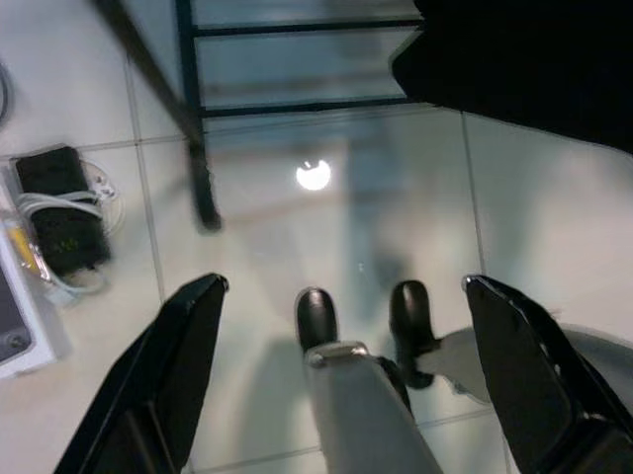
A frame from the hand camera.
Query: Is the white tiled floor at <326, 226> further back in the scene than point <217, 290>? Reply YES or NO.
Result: YES
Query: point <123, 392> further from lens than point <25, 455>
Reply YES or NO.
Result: NO
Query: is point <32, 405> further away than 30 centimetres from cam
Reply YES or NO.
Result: YES
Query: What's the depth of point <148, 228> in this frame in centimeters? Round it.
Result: By my estimate, point <148, 228> is 59 centimetres from the camera.
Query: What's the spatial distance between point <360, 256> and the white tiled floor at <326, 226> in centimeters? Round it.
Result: The distance from point <360, 256> to the white tiled floor at <326, 226> is 7 centimetres.
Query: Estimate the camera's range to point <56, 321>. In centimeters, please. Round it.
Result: In camera coordinates, point <56, 321> has a depth of 55 centimetres.
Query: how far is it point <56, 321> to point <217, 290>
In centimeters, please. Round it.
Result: The direct distance between point <56, 321> and point <217, 290> works out to 57 centimetres.
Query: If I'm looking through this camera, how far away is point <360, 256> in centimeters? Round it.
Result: From the lens, point <360, 256> is about 65 centimetres away.
